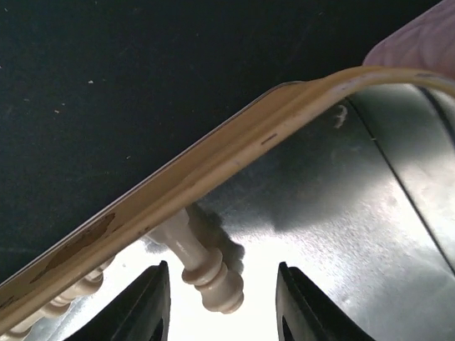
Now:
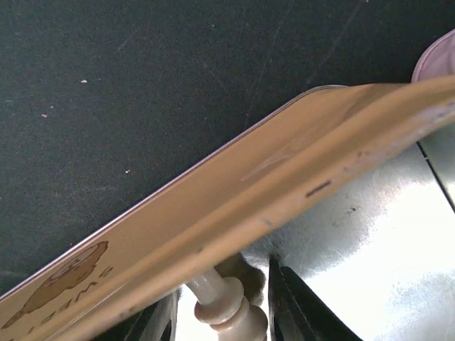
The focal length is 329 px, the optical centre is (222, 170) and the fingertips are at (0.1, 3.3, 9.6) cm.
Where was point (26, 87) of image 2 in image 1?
[41, 87]
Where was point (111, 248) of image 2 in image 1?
[118, 215]
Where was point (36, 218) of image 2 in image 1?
[49, 200]
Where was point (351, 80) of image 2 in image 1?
[310, 76]
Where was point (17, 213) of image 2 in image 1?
[33, 196]
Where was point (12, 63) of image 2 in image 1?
[29, 68]
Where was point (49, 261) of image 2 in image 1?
[61, 238]
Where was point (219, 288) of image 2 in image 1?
[201, 254]
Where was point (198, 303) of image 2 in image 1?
[185, 269]
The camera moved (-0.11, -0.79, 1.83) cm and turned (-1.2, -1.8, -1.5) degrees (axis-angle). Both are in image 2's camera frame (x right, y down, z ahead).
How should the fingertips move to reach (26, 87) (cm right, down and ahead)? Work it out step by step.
Same point in image 1: (41, 87)
Lens distortion: small
Corrected for the turn = (41, 87) rotated by (1.2, 1.8, 1.5) degrees = (56, 77)
Parallax in x = 56 - 26 = 30 px
Pixels from centre = 56 - 222 = -166 px
Depth = (focal length * move right - pixels from centre * move ahead) / parallax = (329 * (-0.11) - (-166) * 1.83) / 30 = (-36.19 - (-303.78)) / 30 = 267.59 / 30 = 8.9 cm
Right of the camera = (x - centre x) * depth / focal length = (26 - 222) * 8.9 / 329 = -5.3 cm
Down from the camera = (y - centre y) * depth / focal length = (87 - 170) * 8.9 / 329 = -2.2 cm
Offset = (right, down, depth) - fingertips = (-5.3, -2.2, 8.9) - (0.1, 3.3, 9.6) = (-5.4, -5.5, -0.7) cm
Between the fingers? no
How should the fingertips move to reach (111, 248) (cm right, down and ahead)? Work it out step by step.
Same point in image 1: (118, 215)
Lens distortion: small
Corrected for the turn = (118, 215) rotated by (1.2, 1.8, 1.5) degrees = (128, 205)
Parallax in y = 205 - 248 = -43 px
Pixels from centre = 205 - 170 = 35 px
Depth = (focal length * move down - pixels from centre * move ahead) / parallax = (329 * (-0.79) - 35 * 1.83) / (-43) = (-259.91 - 64.05) / (-43) = -323.96 / (-43) = 7.5 cm
Right of the camera = (x - centre x) * depth / focal length = (111 - 222) * 7.5 / 329 = -2.5 cm
Down from the camera = (y - centre y) * depth / focal length = (248 - 170) * 7.5 / 329 = 1.8 cm
Offset = (right, down, depth) - fingertips = (-2.5, 1.8, 7.5) - (0.1, 3.3, 9.6) = (-2.6, -1.5, -2.1) cm
Between the fingers? no
